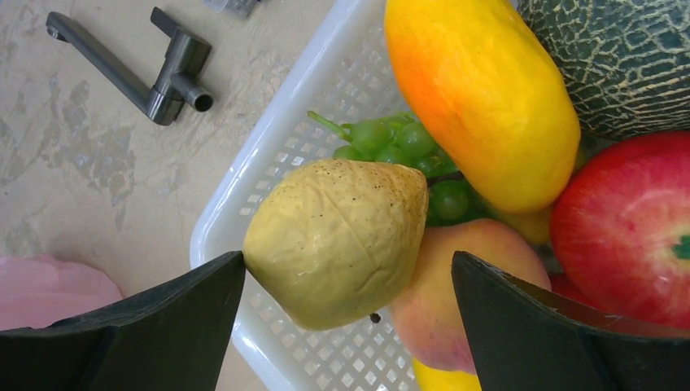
Ignoring sideways offset, the yellow-orange fruit at (480, 98) is ahead of the fingertips along the tool axis by 3.0 cm.
Taken left-right from the claw, the red apple at (631, 228) is located 9.7 cm to the right.
From the hand's current position, the yellow-orange fruit at (480, 98) is to the right.
